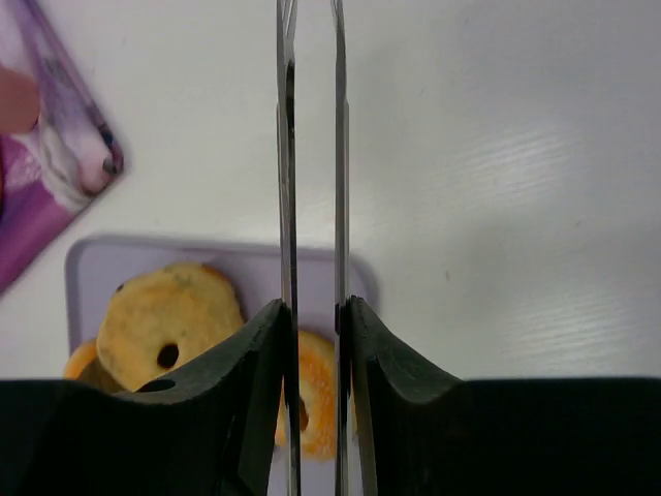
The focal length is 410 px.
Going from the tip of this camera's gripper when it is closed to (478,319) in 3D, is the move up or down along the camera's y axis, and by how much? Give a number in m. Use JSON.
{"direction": "down", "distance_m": 0.026}

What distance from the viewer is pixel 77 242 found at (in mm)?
396

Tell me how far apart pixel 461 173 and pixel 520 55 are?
0.077 metres

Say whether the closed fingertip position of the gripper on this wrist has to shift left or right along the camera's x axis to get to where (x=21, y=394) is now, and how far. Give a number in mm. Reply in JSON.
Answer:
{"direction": "left", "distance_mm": 21}

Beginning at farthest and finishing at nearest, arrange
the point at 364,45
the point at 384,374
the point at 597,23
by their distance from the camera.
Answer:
the point at 364,45 → the point at 597,23 → the point at 384,374

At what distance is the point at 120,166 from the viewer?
1.180 ft

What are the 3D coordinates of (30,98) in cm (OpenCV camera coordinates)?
(-28.9, -14.5, 38.5)

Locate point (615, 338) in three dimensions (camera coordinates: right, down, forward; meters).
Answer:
(0.169, 0.052, 0.242)

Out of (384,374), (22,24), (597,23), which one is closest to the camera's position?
(384,374)

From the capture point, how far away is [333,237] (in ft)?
0.990

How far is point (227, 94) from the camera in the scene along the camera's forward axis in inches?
12.64

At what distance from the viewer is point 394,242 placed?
0.286 meters

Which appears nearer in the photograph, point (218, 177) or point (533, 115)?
point (533, 115)

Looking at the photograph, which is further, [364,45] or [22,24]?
[22,24]

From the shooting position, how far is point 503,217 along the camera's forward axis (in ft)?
0.848

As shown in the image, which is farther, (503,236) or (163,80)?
(163,80)

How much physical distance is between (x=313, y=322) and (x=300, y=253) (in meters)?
0.054

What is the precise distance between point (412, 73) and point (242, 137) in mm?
137

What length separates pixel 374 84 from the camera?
27.9cm

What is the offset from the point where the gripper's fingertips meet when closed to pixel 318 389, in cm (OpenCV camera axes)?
(-0.4, 7.5, 12.8)

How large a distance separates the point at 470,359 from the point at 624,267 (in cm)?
10.7

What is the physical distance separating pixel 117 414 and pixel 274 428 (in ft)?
0.284

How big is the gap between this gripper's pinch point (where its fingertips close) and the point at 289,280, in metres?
0.166

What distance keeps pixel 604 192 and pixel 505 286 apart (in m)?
0.079

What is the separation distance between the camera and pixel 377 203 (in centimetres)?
28.7

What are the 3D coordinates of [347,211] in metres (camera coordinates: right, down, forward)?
(0.011, -0.029, 0.296)

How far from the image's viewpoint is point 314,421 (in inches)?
11.01
